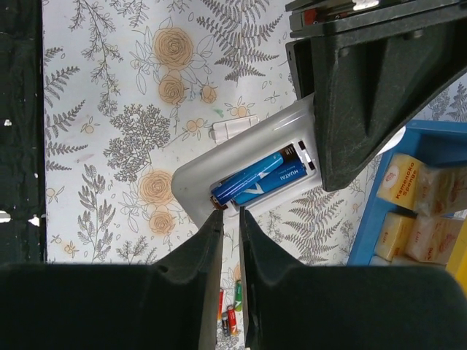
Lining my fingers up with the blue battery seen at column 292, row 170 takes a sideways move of three centimetres to the right.
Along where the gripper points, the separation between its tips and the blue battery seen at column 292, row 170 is two centimetres.
